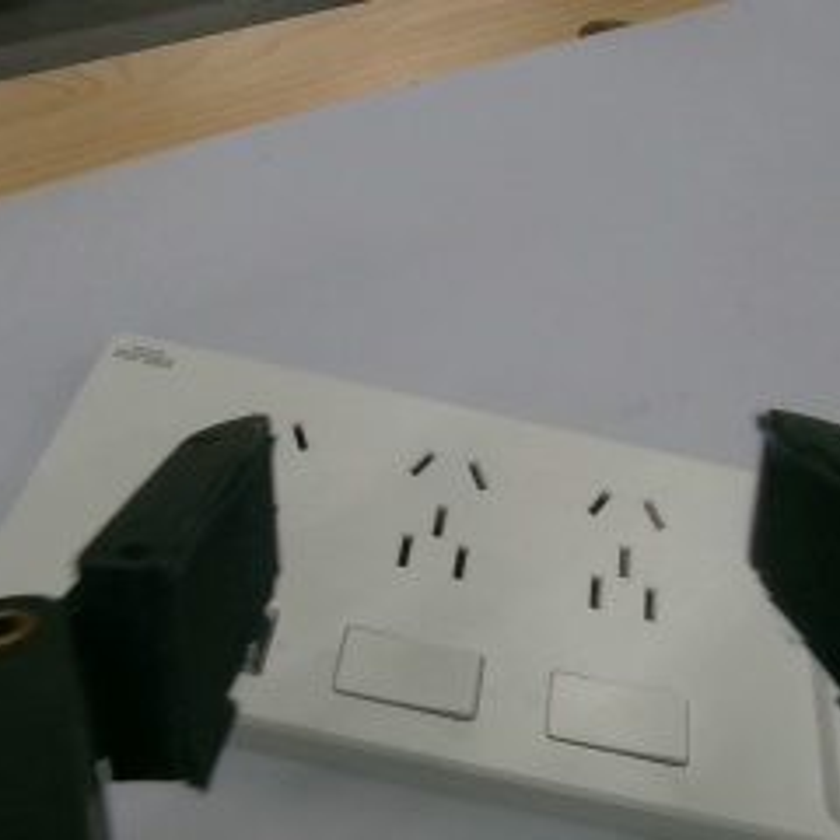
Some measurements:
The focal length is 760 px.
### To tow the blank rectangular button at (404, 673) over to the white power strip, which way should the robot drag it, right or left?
right

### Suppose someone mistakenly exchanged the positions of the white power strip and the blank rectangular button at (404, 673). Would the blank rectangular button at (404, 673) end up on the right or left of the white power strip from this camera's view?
right

